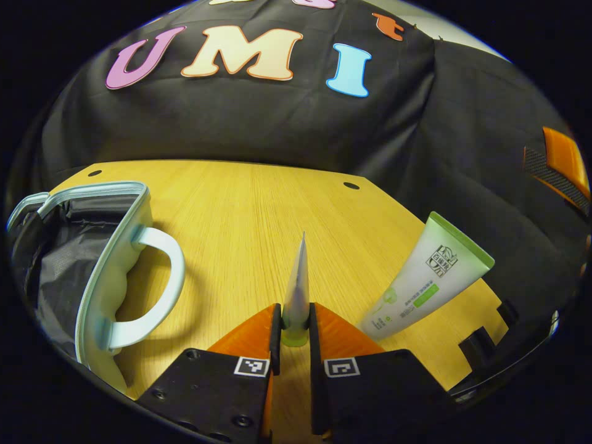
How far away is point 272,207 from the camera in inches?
14.29

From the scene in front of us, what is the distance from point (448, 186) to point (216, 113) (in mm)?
909

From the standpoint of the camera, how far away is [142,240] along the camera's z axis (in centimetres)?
15.8

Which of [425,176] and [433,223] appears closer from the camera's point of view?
[433,223]

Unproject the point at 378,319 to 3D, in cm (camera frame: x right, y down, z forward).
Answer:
(6.8, 9.0, 13.4)

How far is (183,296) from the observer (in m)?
0.16

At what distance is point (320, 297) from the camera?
0.645ft

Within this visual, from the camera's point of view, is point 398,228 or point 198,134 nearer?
point 398,228

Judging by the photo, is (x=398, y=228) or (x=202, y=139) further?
(x=202, y=139)

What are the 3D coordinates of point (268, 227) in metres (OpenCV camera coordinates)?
(-0.042, 0.010, 0.299)

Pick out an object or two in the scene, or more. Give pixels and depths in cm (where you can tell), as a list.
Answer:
- wrinkled black cloth wall [274,117]: 54.1 cm
- green cap [296,290]
- curved moulded handle [163,277]: 17.2 cm
- pale blue hard-shell suitcase [116,246]

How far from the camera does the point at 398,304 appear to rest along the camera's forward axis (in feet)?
0.39

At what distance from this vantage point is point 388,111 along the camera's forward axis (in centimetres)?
57.8

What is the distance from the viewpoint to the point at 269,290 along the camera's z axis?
19.4 cm

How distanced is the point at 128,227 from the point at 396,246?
15.48 inches

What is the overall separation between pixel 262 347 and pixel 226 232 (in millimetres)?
213

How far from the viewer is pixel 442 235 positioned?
96mm

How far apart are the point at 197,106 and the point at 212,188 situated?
355mm
